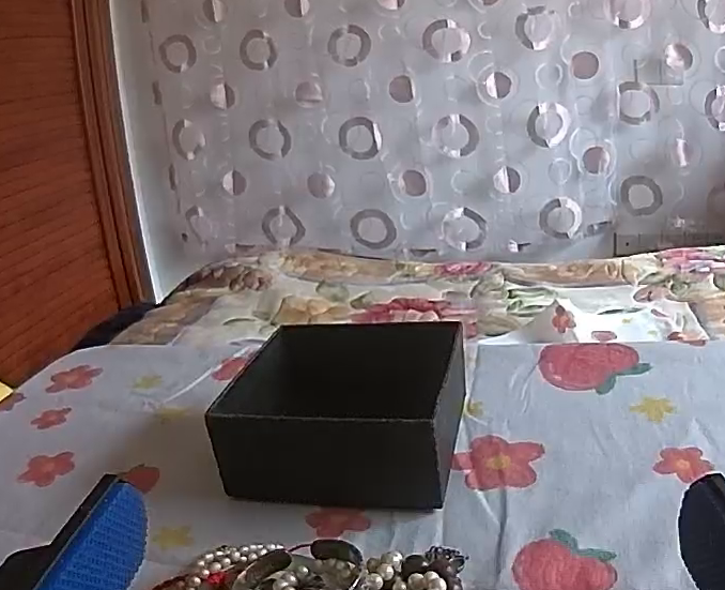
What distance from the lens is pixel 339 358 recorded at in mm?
445

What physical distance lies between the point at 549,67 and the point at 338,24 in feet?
2.349

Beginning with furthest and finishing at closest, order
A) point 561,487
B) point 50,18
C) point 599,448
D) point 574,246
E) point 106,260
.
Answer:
point 574,246
point 106,260
point 50,18
point 599,448
point 561,487

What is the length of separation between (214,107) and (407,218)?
0.808 metres

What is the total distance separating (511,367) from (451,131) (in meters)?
1.776

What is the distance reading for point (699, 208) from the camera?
6.598 feet

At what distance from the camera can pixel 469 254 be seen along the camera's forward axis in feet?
7.443

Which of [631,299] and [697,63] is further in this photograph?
[697,63]

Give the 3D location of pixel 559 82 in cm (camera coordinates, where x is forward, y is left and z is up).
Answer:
(200.7, -63.6, 69.5)

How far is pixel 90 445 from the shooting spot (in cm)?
43.7

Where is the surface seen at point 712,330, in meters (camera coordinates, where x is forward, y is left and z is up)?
(1.061, -0.624, -0.063)

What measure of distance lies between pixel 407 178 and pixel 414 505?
1961 millimetres

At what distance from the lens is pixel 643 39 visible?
6.186 ft

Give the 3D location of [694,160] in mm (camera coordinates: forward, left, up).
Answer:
(1965, -1098, 454)

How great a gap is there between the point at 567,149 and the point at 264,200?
3.537 feet

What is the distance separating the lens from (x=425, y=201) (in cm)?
224.0

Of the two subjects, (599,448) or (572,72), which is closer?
(599,448)

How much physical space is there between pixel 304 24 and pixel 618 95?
42.55 inches

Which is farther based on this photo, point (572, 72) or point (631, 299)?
point (572, 72)

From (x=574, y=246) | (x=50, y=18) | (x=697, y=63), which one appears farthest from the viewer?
(x=574, y=246)

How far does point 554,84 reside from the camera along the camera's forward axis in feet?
6.604

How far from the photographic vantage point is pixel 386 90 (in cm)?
213.7

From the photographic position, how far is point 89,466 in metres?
0.412
